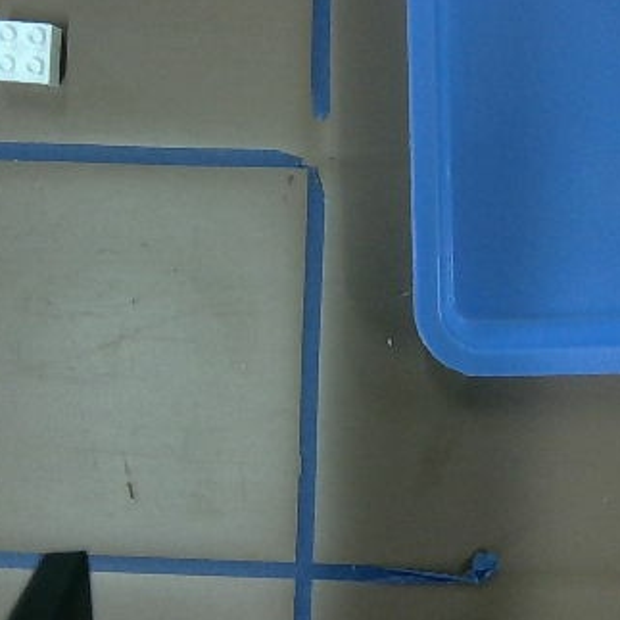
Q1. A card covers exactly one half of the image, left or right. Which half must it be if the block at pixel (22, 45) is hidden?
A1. left

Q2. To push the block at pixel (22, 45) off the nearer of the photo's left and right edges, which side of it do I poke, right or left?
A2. right

